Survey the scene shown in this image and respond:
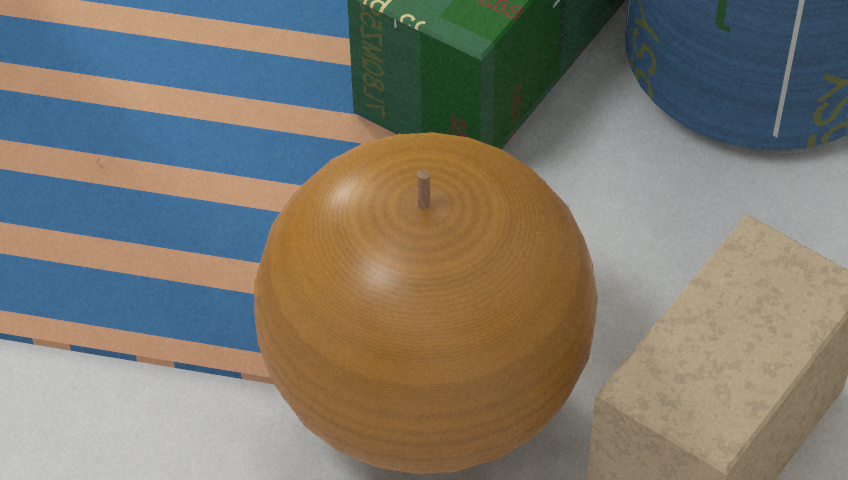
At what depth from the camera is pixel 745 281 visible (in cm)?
45.1

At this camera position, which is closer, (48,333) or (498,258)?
(498,258)

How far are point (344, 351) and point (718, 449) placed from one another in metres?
0.08

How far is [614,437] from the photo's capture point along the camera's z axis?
0.44 meters

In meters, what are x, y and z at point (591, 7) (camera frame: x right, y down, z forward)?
(0.044, -0.061, 0.537)

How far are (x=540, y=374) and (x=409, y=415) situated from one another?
29 millimetres

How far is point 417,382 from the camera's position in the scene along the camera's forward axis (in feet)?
1.38

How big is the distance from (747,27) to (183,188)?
14.7 cm

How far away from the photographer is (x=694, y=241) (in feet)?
1.68

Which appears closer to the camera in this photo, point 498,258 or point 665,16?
point 498,258

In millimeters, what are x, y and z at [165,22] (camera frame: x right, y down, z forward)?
(-70, -59, 556)

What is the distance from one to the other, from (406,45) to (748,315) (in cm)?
11.3

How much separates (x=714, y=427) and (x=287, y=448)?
0.346 ft

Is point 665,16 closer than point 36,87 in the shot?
Yes

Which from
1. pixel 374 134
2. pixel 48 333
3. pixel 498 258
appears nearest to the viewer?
pixel 498 258

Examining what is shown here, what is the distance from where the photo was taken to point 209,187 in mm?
521

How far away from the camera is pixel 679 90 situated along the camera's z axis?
52.0 centimetres

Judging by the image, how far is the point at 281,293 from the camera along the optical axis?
43.3 centimetres

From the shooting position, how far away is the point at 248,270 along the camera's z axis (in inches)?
19.88

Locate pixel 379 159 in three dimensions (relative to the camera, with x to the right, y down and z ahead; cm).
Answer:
(-1.0, -1.7, 43.9)

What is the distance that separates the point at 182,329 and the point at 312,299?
0.254 ft

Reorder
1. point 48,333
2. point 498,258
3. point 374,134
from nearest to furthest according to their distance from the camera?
1. point 498,258
2. point 48,333
3. point 374,134

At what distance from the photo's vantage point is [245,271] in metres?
0.51
